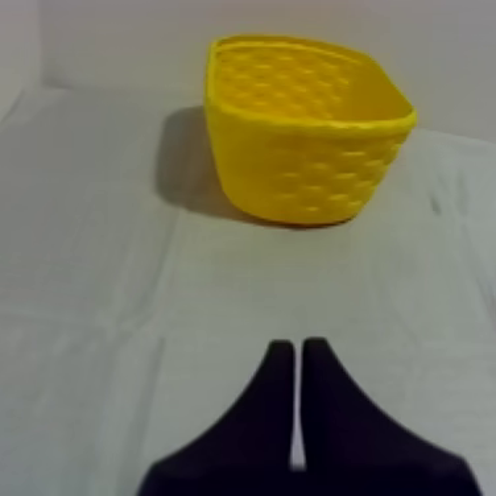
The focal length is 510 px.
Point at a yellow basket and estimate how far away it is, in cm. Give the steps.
Pixel: (317, 161)
Edge pixels: (206, 118), (398, 146)
Span in the image = √((398 − 206)² + (146 − 118)²) = 194 px
True span ≈ 16.6 cm
Depth = focal length × true span ÷ span in the image = 510 × 16.6 ÷ 194 = 43.6 cm
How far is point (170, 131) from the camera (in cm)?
58.9
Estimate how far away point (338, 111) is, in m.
0.60
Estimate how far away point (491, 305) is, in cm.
42.5
